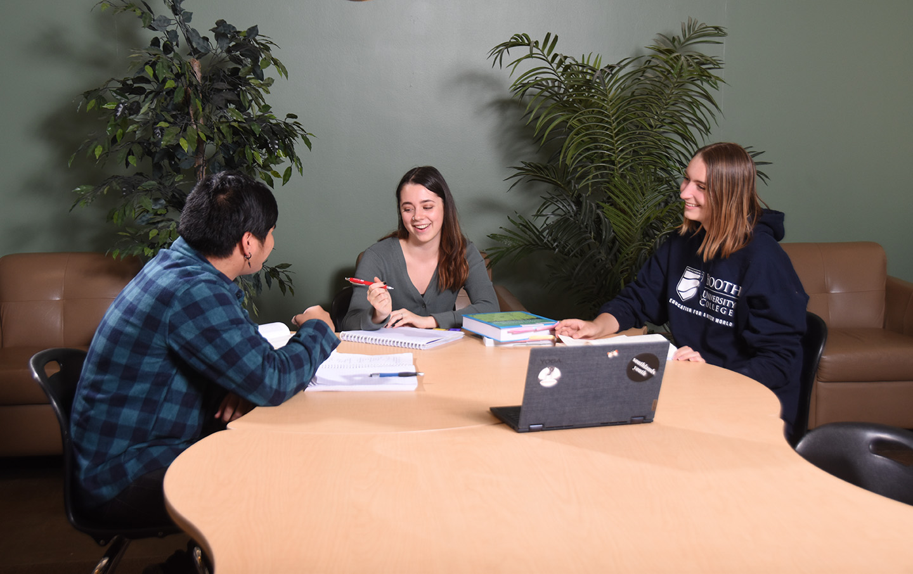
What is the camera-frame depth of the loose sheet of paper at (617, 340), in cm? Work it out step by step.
Edges: (560, 335), (676, 351)
True span across the view ≈ 34.9 cm
Span in pixels = √((676 − 560)² + (351 − 335)²) = 117 px
Focal length ≈ 640 px
Distance = focal length × true span / span in pixels = 640 × 34.9 / 117 = 190.9 cm
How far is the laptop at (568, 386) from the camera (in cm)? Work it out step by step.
Edges: (489, 408), (659, 395)
True span across the view ≈ 33.2 cm
Span in pixels = √((659 − 489)² + (408 − 395)²) = 170 px
Distance = focal length × true span / span in pixels = 640 × 33.2 / 170 = 125.0 cm
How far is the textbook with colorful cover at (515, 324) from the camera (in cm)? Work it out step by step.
Edges: (462, 327), (557, 323)
True span across the view ≈ 30.3 cm
Span in pixels = √((557 − 462)² + (327 − 323)²) = 95 px
Distance = focal length × true span / span in pixels = 640 × 30.3 / 95 = 204.1 cm
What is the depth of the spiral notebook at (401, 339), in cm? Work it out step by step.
Edges: (341, 331), (455, 340)
True span across the view ≈ 36.2 cm
Span in pixels = √((455 − 341)² + (340 − 331)²) = 114 px
Distance = focal length × true span / span in pixels = 640 × 36.2 / 114 = 203.2 cm
